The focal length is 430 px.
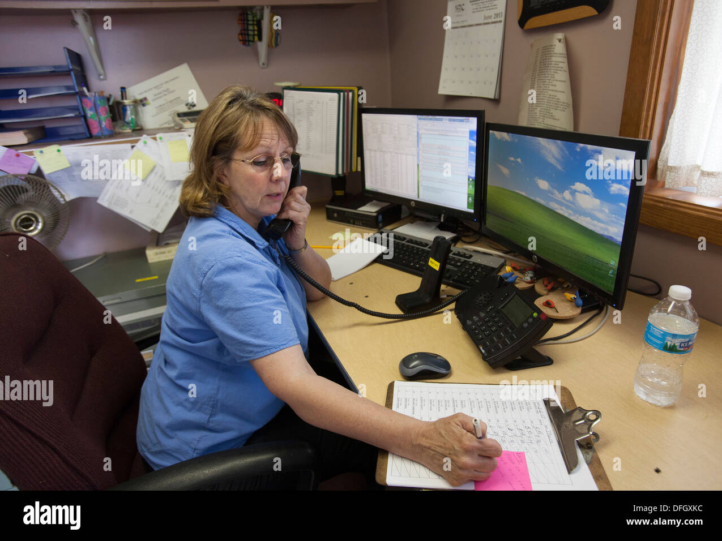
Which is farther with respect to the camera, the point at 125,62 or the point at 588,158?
the point at 125,62

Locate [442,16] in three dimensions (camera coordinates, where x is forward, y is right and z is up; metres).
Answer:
(1.76, 0.33, 1.03)

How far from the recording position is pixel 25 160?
5.00ft

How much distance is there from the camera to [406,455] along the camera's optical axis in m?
0.72

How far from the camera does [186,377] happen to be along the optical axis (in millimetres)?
965

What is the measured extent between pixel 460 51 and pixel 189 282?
1.41 metres

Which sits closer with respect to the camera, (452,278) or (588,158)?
(588,158)

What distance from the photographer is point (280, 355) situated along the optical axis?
810mm

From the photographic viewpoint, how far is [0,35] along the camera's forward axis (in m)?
1.59

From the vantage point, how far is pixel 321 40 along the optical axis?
2036 mm

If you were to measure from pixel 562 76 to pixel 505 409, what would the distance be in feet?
3.20

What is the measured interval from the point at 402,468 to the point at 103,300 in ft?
4.49

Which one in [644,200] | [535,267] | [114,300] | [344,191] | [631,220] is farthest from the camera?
[344,191]

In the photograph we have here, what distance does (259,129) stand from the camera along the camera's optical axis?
3.18 ft

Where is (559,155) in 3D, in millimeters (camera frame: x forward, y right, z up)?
(1033, 475, 276)

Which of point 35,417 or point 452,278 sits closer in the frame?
point 35,417

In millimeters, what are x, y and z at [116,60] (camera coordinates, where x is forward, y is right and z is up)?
(1746, -985, 847)

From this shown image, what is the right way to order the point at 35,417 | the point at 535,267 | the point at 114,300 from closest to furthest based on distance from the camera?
the point at 35,417 → the point at 535,267 → the point at 114,300

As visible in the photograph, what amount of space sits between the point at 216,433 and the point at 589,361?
2.74ft

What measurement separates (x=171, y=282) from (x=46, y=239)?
3.17ft

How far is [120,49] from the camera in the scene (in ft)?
5.71

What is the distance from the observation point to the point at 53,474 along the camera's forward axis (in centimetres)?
72

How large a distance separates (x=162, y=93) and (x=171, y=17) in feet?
0.98
